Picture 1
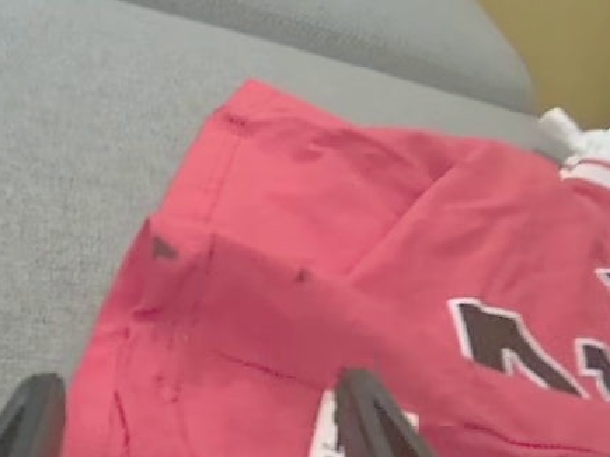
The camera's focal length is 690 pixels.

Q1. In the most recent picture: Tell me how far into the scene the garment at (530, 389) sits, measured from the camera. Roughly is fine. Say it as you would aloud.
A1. Two hundred seventeen millimetres.

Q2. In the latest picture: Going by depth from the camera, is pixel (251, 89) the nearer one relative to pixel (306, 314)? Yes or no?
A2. No.

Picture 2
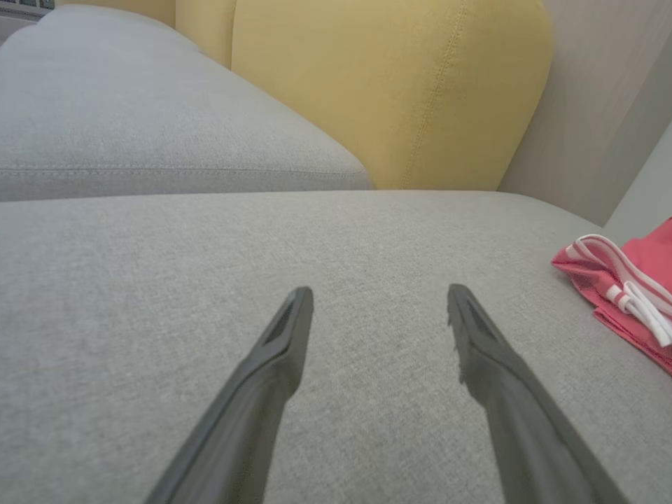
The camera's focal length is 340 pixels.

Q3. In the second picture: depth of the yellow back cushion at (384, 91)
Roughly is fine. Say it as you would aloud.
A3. Six hundred twenty-nine millimetres.

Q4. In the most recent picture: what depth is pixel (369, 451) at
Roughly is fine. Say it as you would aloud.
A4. One hundred twenty-three millimetres.

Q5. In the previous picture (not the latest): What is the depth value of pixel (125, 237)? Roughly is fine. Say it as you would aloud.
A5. Two hundred twenty millimetres.

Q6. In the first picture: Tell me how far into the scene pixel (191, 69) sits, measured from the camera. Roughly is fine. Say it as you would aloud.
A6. Three hundred forty-one millimetres.

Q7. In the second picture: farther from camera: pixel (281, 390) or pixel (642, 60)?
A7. Pixel (642, 60).

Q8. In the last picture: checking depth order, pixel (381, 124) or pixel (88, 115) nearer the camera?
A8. Pixel (88, 115).

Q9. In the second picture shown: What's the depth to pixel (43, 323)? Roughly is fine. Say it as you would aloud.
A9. One hundred forty-eight millimetres.

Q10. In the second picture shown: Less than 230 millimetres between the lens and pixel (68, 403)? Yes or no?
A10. Yes.

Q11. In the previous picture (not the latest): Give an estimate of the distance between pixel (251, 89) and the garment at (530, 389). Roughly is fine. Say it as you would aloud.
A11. One hundred seventy-eight millimetres.

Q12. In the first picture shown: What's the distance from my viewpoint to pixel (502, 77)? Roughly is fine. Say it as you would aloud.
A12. Seven hundred twenty-nine millimetres.

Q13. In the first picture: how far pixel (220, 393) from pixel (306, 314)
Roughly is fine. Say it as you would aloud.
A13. Thirty-one millimetres.

